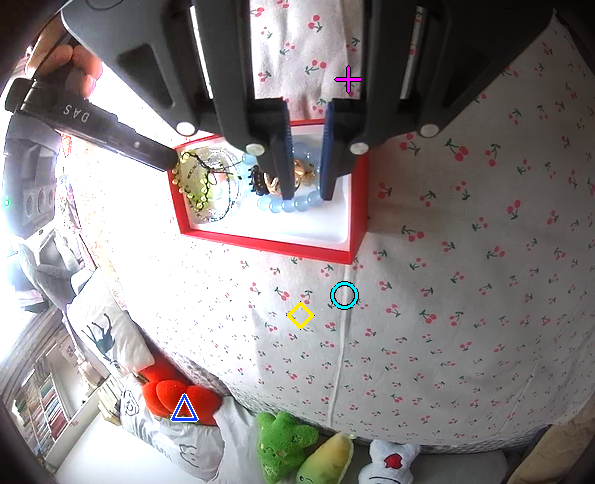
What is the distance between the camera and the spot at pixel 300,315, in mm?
256 millimetres
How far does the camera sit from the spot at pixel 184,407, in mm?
547 millimetres
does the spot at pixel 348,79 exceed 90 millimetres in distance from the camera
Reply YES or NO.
YES
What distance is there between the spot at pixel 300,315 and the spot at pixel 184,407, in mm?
675 millimetres
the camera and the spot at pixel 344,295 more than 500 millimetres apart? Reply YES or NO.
NO
